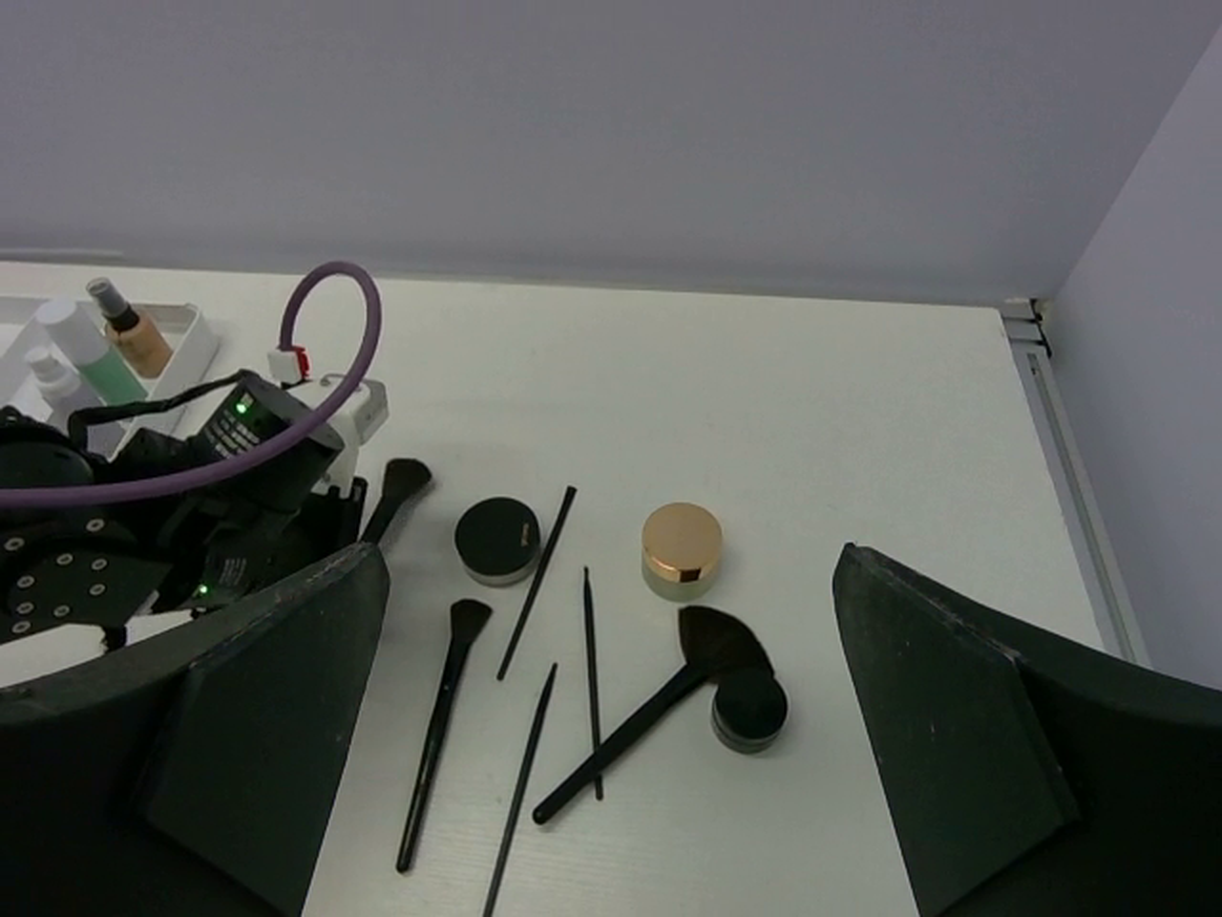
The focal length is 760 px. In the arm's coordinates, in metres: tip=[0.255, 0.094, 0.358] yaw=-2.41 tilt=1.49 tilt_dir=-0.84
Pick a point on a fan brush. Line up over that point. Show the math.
Fan brush: pixel (669, 698)
Going straight down, the gripper lands at: (620, 855)
Offset right in the picture ≈ 0.033 m
Offset up in the picture ≈ 0.092 m
Picture right, in the arm's axes = (cos(yaw), sin(yaw)) = (cos(-2.41), sin(-2.41)) = (-0.744, -0.668)
Picture up, in the arm's axes = (-sin(yaw), cos(yaw)) = (0.668, -0.744)
Move = offset right × picture right + offset up × picture up = 0.033 × (-0.744, -0.668) + 0.092 × (0.668, -0.744) = (0.037, -0.090) m
Goal = tip + move = (0.255, 0.094) + (0.037, -0.090) = (0.292, 0.004) m
Distance to move = √(0.037² + (-0.090)²) = 0.097 m
Lined up before the move (within 0.02 m)? 0.097 ≥ 0.02, so no
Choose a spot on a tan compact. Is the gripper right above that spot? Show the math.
Tan compact: pixel (682, 551)
Going straight down, the gripper lands at: (620, 855)
Offset right in the picture ≈ 0.043 m
Offset up in the picture ≈ 0.180 m
Picture right, in the arm's axes = (cos(yaw), sin(yaw)) = (cos(-2.41), sin(-2.41)) = (-0.744, -0.668)
Picture up, in the arm's axes = (-sin(yaw), cos(yaw)) = (0.668, -0.744)
Move = offset right × picture right + offset up × picture up = 0.043 × (-0.744, -0.668) + 0.180 × (0.668, -0.744) = (0.088, -0.163) m
Goal = tip + move = (0.255, 0.094) + (0.088, -0.163) = (0.343, -0.069) m
Distance to move = √(0.088² + (-0.163)²) = 0.185 m
Lined up (within 0.02 m)? 0.185 ≥ 0.02, so no
